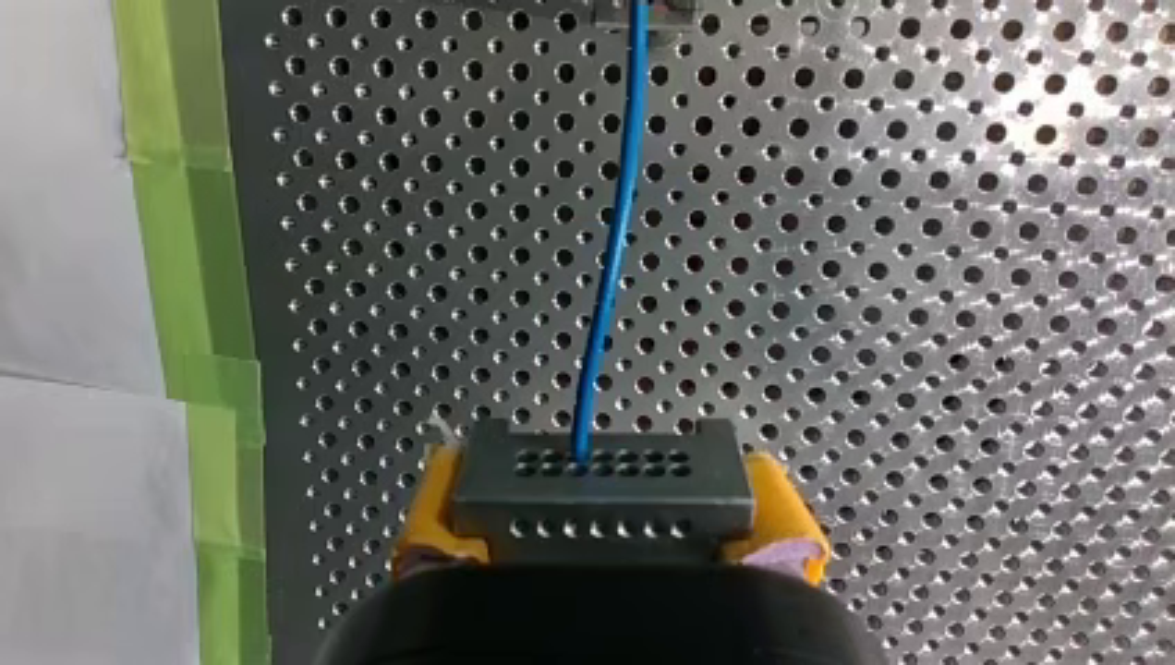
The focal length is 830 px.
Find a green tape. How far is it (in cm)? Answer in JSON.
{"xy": [164, 29], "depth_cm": 37.2}
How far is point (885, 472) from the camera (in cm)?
39.8
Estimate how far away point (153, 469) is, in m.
0.45
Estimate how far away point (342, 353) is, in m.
0.41
